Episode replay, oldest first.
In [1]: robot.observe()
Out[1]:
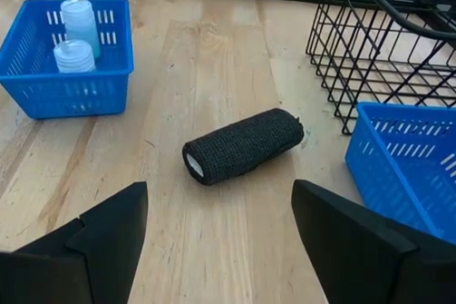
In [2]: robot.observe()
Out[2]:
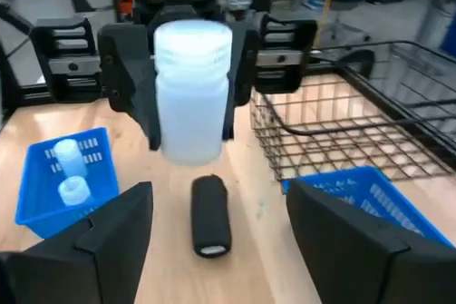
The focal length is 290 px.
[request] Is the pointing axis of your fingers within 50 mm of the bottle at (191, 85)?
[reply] Yes
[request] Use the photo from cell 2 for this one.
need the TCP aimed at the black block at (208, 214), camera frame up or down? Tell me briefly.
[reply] Looks like down.
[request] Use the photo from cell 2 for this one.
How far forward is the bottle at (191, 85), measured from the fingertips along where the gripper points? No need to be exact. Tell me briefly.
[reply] 20 mm ahead.
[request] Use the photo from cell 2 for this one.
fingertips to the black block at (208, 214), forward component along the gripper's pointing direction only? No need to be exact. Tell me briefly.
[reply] About 188 mm.
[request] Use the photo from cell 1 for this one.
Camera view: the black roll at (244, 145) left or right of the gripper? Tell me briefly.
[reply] Should be right.
